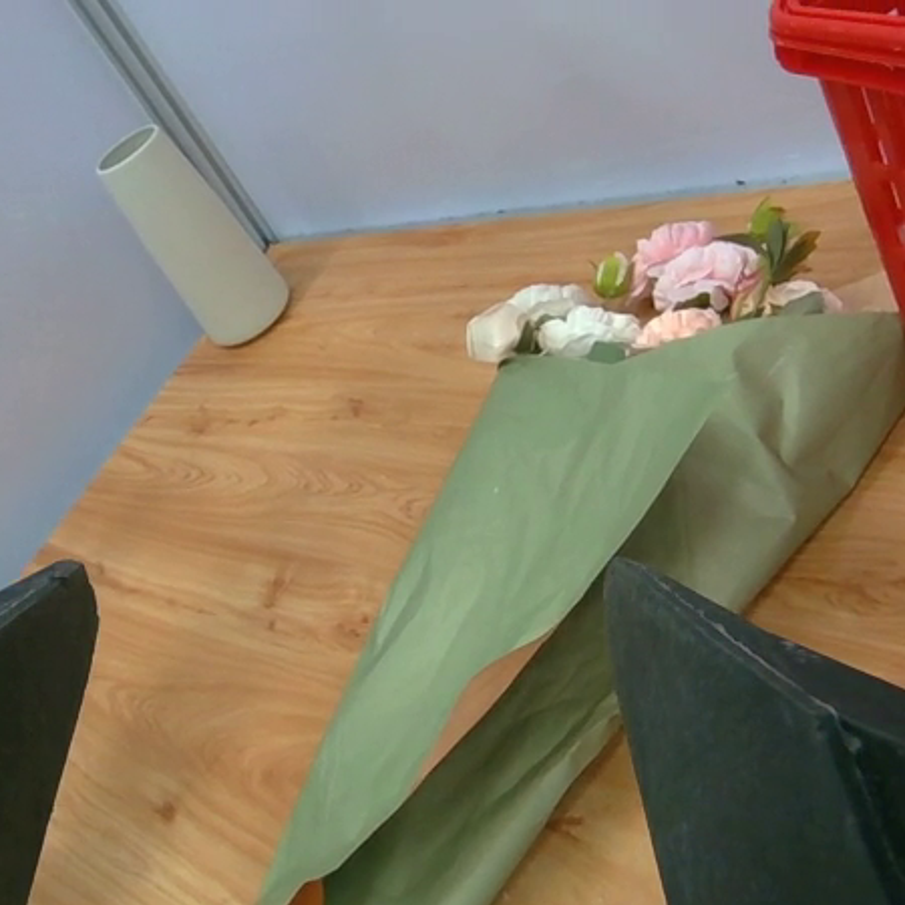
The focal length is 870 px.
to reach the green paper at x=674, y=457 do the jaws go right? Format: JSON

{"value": true}

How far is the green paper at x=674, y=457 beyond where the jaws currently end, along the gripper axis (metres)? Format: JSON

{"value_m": 0.141}

